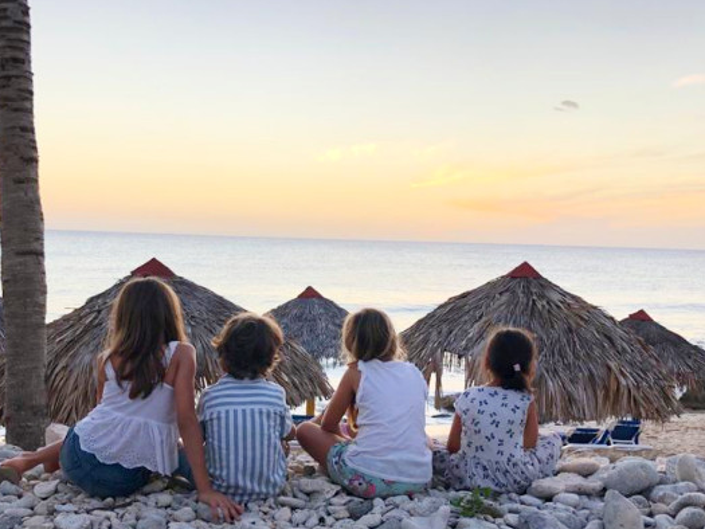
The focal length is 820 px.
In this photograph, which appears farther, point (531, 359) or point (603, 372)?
point (603, 372)

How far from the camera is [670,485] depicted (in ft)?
14.3

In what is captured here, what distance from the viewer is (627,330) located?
8.79 m

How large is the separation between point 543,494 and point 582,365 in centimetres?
405

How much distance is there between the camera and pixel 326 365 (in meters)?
15.1

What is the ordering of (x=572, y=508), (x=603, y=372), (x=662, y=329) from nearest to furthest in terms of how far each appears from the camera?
(x=572, y=508), (x=603, y=372), (x=662, y=329)

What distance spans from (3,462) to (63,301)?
49190 millimetres

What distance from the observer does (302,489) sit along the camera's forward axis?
4.37m

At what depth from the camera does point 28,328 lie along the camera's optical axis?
540cm

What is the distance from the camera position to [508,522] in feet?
13.0

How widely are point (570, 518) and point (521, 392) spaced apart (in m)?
0.89

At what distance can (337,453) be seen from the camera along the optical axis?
449 cm

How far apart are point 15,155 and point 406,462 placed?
3.30 m

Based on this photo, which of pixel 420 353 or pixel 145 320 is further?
pixel 420 353

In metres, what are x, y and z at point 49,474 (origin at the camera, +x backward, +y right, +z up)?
(-4.48, -1.73, -1.20)

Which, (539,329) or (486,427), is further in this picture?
(539,329)

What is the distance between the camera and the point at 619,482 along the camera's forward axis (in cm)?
436

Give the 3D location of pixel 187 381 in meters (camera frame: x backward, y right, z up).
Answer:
(-4.10, -0.84, -0.60)

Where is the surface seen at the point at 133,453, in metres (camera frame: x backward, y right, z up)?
(-4.08, -1.13, -0.97)

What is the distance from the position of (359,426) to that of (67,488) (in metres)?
1.61

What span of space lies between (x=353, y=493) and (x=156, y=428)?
3.63ft

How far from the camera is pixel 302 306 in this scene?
14.5m

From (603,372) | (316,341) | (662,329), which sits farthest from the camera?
(662,329)
